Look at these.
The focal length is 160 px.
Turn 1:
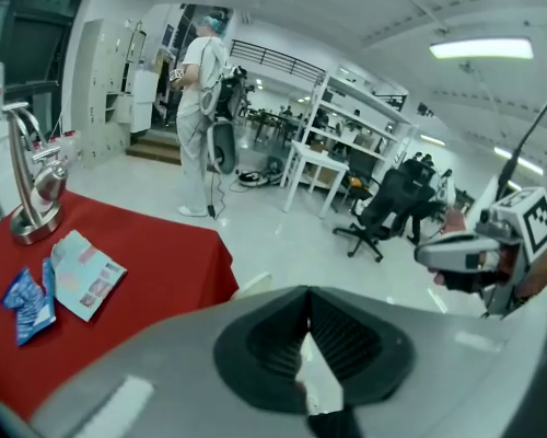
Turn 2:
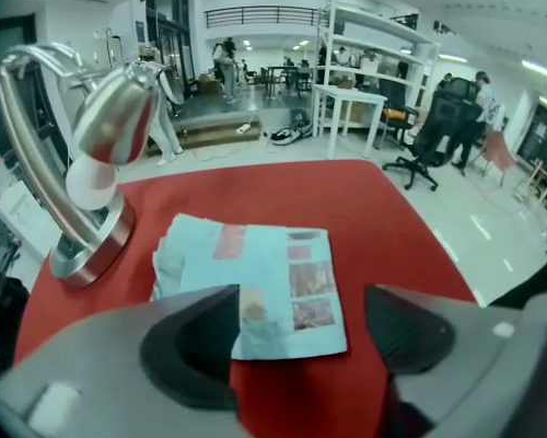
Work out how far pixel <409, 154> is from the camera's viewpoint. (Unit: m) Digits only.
1.8
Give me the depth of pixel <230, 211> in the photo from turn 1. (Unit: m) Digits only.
1.8
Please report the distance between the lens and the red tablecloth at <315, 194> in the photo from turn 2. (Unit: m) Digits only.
0.2
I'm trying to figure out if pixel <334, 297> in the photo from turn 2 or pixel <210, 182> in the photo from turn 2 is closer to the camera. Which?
pixel <334, 297> in the photo from turn 2
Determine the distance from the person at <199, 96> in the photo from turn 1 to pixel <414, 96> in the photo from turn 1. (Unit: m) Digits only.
3.9
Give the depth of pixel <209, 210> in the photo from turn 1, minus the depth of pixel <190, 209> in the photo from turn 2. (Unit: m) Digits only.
1.4
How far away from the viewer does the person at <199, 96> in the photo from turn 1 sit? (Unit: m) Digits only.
1.0
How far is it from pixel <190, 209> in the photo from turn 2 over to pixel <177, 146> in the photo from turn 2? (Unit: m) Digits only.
2.4
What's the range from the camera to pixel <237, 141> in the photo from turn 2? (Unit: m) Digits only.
2.2
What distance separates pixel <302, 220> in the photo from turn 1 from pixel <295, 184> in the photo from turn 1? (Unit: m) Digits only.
0.5
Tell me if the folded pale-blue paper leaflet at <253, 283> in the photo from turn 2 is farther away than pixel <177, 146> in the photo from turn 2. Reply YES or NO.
NO.
